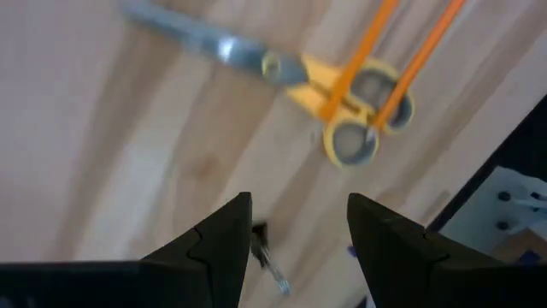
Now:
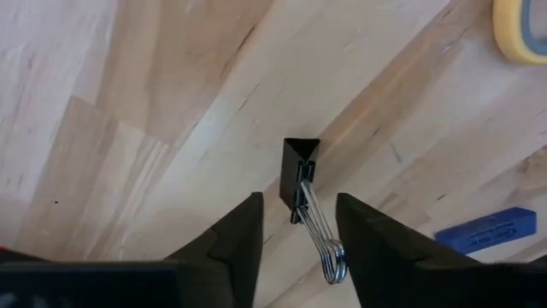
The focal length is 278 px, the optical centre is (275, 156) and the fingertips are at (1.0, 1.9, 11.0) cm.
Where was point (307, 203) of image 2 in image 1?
[265, 257]
